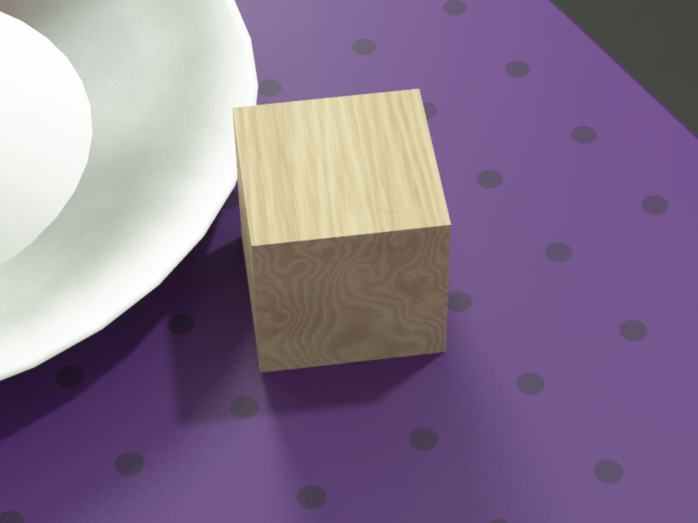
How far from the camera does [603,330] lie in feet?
1.89

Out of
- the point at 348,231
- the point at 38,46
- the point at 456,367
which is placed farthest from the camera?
the point at 38,46

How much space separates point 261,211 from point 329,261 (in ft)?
0.07

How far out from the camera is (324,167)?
0.55 meters

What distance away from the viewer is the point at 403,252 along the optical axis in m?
0.54

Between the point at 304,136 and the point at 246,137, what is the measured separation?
1.6 centimetres

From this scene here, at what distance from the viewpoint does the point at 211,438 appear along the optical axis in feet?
1.81

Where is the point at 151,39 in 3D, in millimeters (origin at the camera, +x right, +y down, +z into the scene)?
(-64, -71, 643)

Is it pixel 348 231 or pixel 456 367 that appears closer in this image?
pixel 348 231

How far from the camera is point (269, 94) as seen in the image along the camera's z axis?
2.111 ft

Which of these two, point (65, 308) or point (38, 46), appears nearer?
point (65, 308)

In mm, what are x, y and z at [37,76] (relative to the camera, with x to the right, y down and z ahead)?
(-100, -60, 644)

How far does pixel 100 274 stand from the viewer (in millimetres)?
572

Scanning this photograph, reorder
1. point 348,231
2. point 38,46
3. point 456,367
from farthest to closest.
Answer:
point 38,46 → point 456,367 → point 348,231

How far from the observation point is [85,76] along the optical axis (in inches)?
25.33

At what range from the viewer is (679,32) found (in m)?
1.73

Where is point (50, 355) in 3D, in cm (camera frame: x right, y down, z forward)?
(-8.1, 2.6, 54.4)

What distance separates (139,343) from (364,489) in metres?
0.08

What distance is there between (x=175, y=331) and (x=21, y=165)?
0.08m

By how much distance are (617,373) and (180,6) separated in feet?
0.63

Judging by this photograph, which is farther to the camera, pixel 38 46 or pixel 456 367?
pixel 38 46

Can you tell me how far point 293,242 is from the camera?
0.53 m

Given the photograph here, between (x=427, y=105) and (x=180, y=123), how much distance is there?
8.1 centimetres
